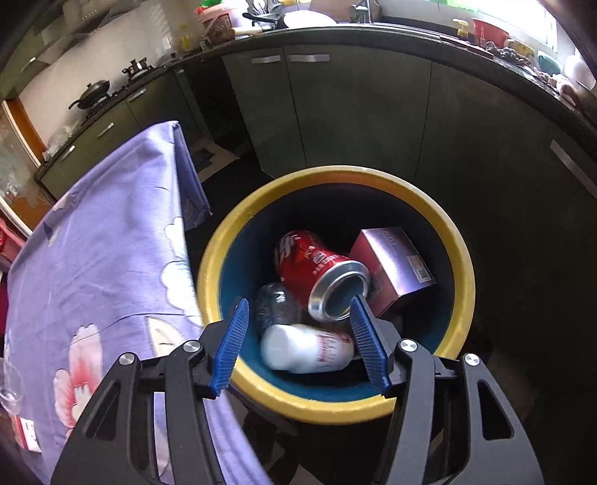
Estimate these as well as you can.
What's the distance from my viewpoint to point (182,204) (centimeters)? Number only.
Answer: 45.7
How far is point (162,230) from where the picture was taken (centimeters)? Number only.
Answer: 18.4
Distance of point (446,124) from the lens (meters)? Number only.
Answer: 0.308
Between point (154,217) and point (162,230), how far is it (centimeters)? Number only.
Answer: 1.9
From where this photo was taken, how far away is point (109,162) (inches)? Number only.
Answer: 10.2
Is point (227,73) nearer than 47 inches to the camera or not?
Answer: Yes.
